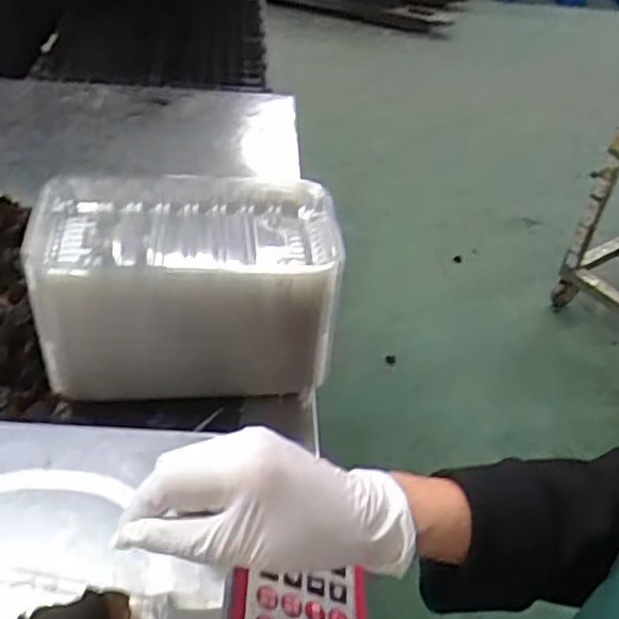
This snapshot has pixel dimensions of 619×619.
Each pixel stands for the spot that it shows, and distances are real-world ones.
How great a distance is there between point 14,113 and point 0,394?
699mm

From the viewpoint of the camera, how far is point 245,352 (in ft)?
1.96

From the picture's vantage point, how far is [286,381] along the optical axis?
0.63m

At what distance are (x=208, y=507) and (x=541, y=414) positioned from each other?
1.73 metres

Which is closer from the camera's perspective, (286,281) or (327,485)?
(327,485)

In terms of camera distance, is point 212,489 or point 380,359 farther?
point 380,359

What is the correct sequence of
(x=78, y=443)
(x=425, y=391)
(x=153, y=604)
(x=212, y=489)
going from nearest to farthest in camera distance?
(x=212, y=489)
(x=153, y=604)
(x=78, y=443)
(x=425, y=391)

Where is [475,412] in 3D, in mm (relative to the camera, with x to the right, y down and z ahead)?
(446, 277, 1877)

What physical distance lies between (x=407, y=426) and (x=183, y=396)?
50.67 inches

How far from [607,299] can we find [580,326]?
12.2cm

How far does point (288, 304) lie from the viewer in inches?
22.44

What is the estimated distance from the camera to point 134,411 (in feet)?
2.00

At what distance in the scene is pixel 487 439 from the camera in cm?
187.0

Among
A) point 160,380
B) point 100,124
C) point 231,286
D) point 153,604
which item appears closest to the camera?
point 153,604

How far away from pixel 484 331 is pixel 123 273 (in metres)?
1.67

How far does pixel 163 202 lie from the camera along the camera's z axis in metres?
0.63

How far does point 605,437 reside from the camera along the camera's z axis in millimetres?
1910

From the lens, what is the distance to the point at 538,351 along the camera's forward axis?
2.02 metres

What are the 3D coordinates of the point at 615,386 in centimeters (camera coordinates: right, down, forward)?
(84.7, 21.2, 193.4)

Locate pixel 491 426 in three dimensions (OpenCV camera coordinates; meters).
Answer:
(0.488, 0.314, 1.875)

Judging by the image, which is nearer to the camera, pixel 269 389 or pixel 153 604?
pixel 153 604

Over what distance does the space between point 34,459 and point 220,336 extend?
0.18 m

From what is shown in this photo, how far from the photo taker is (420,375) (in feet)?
6.27
